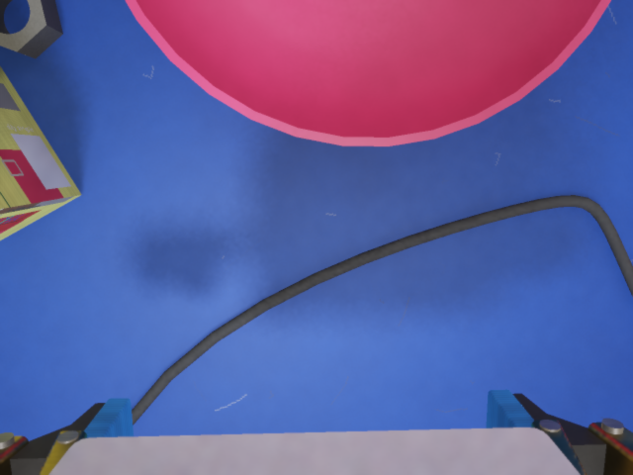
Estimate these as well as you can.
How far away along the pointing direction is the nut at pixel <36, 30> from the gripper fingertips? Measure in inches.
roughly 2.6 inches
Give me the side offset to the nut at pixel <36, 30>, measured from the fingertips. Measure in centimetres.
left 9.9 centimetres
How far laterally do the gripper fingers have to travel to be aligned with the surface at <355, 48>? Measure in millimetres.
right 18 millimetres
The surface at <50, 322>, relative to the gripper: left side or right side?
left
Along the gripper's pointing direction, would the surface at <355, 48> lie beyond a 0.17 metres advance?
no
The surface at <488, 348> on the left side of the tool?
no
